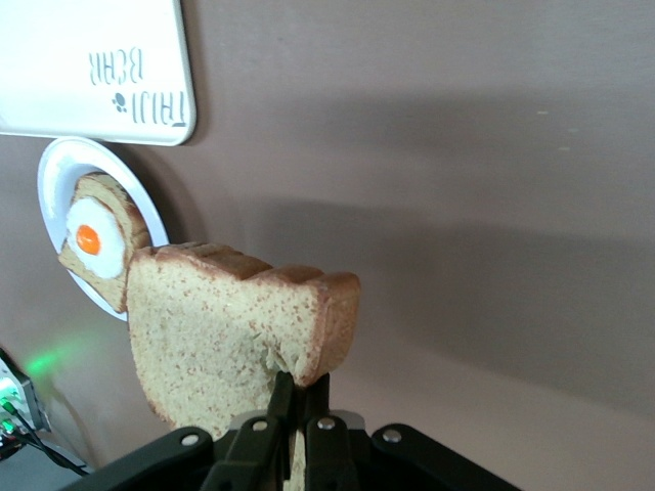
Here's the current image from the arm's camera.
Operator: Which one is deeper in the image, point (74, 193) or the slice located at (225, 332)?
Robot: point (74, 193)
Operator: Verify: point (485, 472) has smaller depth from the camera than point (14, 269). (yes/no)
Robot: yes
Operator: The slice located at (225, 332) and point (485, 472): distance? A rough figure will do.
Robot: 105 mm
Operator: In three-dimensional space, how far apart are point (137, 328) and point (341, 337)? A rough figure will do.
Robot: 116 mm
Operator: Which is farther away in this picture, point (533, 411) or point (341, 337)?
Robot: point (533, 411)
